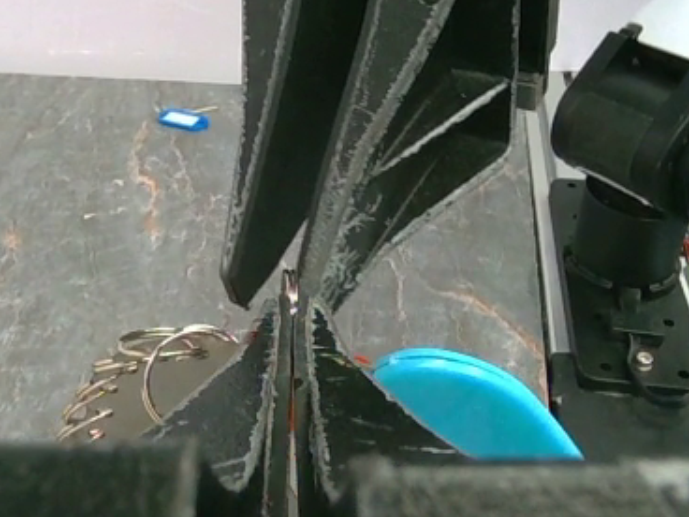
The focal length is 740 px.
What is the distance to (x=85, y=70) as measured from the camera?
77.4cm

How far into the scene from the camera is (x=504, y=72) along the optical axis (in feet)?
0.58

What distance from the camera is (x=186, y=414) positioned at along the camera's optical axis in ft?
0.29

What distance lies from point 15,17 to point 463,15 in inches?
28.47

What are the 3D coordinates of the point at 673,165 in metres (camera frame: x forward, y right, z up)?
(0.372, 0.163, 0.046)

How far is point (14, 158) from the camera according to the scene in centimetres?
60.2

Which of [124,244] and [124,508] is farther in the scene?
[124,244]

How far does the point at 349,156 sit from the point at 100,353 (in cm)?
31.8

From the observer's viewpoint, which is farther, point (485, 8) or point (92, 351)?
point (92, 351)

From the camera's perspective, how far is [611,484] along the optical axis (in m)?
0.03

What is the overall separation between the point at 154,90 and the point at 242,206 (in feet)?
1.88

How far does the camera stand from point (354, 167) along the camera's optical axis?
0.15 meters

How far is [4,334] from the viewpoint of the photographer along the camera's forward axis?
44.0cm

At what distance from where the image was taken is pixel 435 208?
19.6cm

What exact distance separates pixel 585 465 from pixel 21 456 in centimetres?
2.6

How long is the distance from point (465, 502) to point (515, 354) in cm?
41.0

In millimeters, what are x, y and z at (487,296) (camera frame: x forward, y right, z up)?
(468, 89, -24)

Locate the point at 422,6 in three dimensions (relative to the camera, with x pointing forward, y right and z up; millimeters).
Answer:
(147, 16, 51)

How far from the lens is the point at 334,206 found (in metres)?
0.16

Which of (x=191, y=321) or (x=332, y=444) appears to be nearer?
(x=332, y=444)

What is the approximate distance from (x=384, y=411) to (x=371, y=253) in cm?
8.3

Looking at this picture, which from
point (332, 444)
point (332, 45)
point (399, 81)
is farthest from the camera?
point (332, 45)

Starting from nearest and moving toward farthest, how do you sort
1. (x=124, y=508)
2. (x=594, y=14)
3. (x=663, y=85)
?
(x=124, y=508)
(x=663, y=85)
(x=594, y=14)
